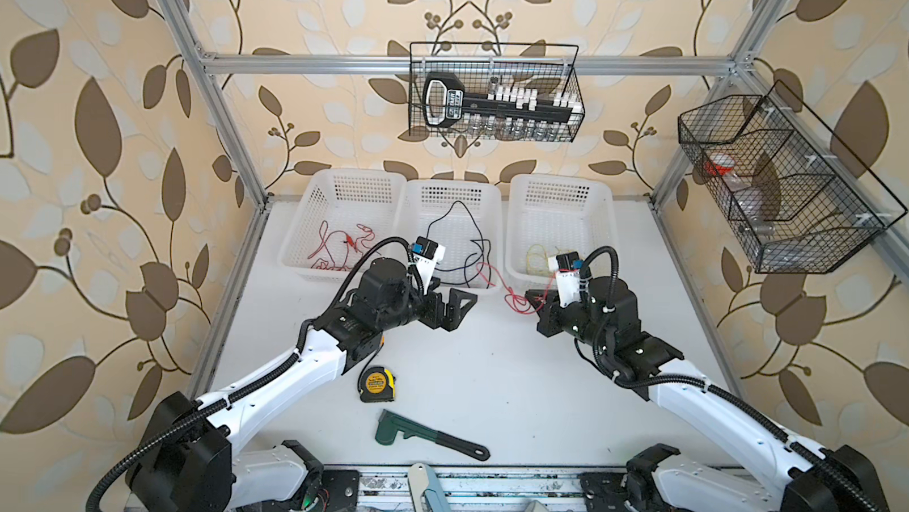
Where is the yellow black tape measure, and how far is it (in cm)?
(379, 384), 85.2 cm
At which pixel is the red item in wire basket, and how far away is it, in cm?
(719, 165), 81.8 cm
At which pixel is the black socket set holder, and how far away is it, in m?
(446, 100), 0.853 m
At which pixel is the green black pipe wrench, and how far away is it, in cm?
(392, 425), 81.8 cm
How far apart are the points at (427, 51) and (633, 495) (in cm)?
93.6
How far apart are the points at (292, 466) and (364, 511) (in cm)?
19.7
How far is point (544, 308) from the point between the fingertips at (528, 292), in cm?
10.7
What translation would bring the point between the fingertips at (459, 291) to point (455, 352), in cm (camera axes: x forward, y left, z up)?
15.1, -0.2, -15.5
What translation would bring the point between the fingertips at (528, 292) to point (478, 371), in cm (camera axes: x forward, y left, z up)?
9.0, 8.7, -18.4
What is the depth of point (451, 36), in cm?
90.0
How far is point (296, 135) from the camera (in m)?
1.10
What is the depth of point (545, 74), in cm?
92.7
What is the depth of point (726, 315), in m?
0.98
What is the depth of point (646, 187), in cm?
123.0
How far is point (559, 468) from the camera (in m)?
0.78
